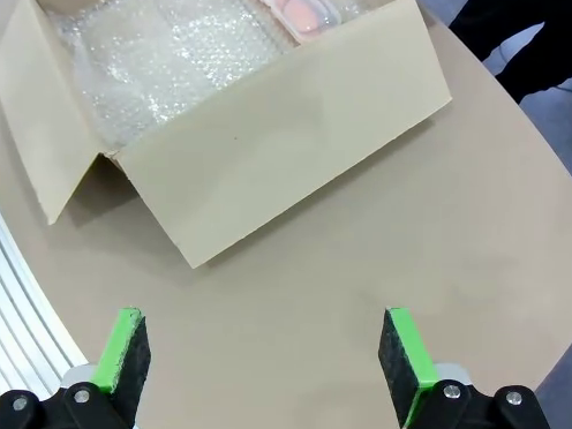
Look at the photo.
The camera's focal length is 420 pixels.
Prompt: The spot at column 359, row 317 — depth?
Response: 42.1 centimeters.

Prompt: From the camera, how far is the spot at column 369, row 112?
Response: 40.8 centimeters.

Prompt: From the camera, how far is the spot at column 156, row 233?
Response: 42.5 centimeters.

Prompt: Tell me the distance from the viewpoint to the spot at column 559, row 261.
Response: 44.7 centimeters.

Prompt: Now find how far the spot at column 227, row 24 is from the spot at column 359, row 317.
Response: 36.9 centimeters.

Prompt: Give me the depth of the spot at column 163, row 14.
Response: 46.2 centimeters.

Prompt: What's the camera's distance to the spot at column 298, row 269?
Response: 42.7 centimeters.

